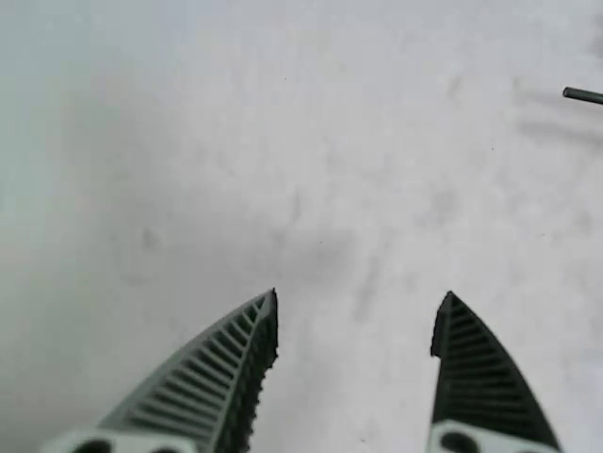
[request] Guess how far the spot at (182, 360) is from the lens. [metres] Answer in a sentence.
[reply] The distance from the camera to the spot at (182, 360) is 0.093 metres.
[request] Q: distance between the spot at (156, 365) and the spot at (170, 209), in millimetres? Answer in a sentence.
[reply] The distance separating the spot at (156, 365) and the spot at (170, 209) is roughly 66 millimetres.
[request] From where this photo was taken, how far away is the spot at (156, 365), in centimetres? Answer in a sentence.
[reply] The spot at (156, 365) sits 17.7 centimetres from the camera.
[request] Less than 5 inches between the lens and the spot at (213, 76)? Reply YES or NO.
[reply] NO
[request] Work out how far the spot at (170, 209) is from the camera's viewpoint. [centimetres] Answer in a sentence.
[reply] Measured from the camera, the spot at (170, 209) is 18.7 centimetres away.
